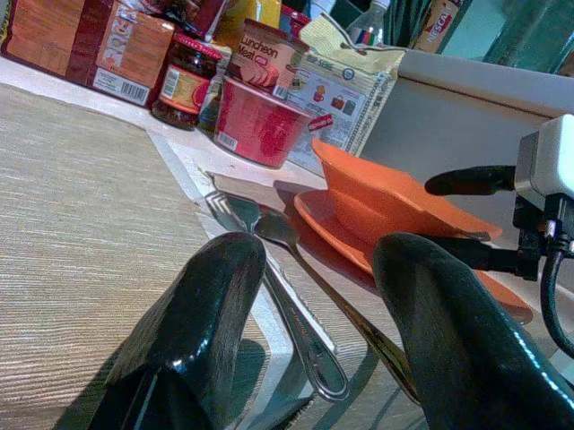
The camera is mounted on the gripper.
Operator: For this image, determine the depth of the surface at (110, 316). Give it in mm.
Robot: Around 130 mm.
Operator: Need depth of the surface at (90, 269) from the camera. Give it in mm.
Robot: Around 147 mm.
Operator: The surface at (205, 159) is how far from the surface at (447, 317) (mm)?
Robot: Around 349 mm.
